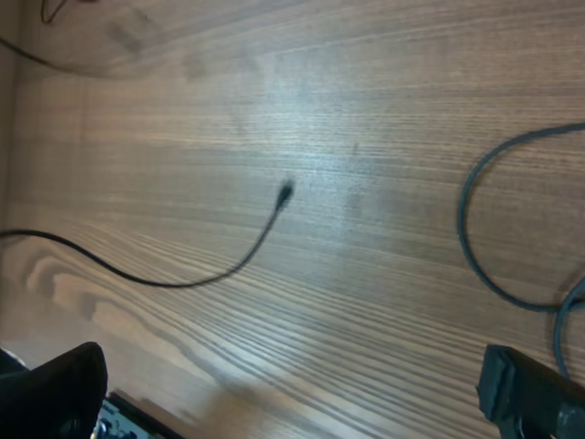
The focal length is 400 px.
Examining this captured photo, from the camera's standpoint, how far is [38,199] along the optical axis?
0.695 metres

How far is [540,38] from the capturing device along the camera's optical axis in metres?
0.277

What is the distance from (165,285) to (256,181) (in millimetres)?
192

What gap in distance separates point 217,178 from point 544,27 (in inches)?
13.05

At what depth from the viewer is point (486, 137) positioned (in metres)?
0.296

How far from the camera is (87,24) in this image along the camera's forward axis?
61.3cm

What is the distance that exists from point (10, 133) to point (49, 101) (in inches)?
5.99

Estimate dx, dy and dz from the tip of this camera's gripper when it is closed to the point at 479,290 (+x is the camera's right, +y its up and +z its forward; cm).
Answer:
(14.1, -2.0, 20.3)

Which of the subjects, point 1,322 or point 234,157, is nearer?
point 234,157

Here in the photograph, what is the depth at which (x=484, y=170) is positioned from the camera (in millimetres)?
296

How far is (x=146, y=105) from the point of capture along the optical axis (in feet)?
1.730

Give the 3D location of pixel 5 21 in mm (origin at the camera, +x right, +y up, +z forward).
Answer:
(-526, 363, 727)

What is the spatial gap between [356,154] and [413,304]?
0.457ft

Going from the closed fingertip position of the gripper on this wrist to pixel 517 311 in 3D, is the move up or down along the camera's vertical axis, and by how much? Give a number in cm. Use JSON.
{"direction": "down", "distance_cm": 3.2}

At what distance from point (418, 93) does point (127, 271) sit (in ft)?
1.431

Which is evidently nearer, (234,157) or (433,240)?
(433,240)

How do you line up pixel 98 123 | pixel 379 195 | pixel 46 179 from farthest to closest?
pixel 46 179 → pixel 98 123 → pixel 379 195

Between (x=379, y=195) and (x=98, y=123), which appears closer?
(x=379, y=195)

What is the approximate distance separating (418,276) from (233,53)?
1.024 ft

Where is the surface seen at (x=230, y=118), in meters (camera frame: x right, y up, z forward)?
(-0.068, 0.112, 0.442)

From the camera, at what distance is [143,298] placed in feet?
1.724

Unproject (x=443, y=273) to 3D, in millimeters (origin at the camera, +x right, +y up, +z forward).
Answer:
(120, -43, 313)

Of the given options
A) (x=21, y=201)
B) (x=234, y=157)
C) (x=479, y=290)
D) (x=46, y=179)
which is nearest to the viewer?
(x=479, y=290)

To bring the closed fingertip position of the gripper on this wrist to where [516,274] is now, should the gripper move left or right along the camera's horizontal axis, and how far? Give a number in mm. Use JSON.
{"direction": "right", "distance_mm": 162}

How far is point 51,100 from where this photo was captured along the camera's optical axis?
26.45 inches

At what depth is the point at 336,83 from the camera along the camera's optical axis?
0.368m

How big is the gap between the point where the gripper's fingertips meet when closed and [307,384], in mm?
314
